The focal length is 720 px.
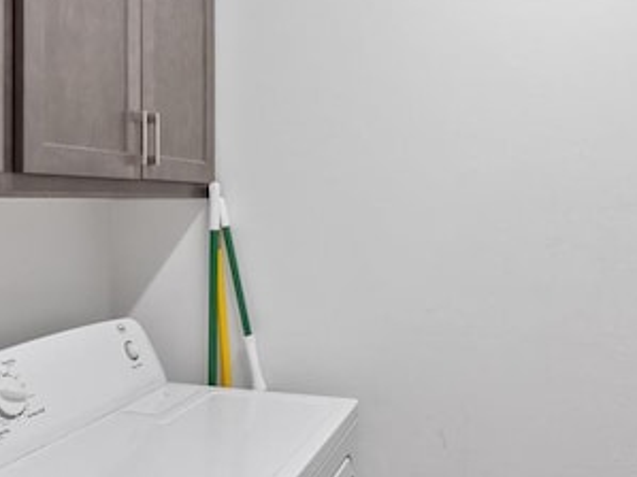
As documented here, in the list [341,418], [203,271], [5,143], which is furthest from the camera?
[203,271]

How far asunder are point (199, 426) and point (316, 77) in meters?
0.90

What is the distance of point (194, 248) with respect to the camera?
1.96m

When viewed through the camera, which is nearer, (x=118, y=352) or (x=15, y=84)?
(x=15, y=84)

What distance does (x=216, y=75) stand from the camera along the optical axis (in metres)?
1.91

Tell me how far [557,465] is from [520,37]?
102cm

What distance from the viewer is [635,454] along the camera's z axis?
1.68m

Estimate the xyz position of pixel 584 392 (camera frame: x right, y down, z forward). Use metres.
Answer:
(0.62, 0.36, 1.71)

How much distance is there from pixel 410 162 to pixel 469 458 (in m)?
0.74

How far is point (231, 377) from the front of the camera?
1924 mm

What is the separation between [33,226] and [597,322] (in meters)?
1.37

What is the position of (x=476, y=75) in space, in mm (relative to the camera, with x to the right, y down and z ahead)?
(379, -393, 1739)

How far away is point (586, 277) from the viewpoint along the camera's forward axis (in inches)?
66.8

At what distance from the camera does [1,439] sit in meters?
1.29

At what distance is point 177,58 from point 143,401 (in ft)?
2.69

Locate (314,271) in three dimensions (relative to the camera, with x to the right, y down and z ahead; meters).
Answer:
(-0.01, 0.08, 1.86)

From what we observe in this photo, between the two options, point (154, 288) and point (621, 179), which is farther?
point (154, 288)

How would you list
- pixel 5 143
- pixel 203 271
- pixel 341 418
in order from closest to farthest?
pixel 5 143 < pixel 341 418 < pixel 203 271

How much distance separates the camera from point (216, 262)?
6.15 feet

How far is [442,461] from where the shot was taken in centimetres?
180

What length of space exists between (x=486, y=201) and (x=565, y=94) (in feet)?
1.00

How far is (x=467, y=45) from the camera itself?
5.71 feet

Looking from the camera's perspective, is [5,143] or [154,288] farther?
[154,288]
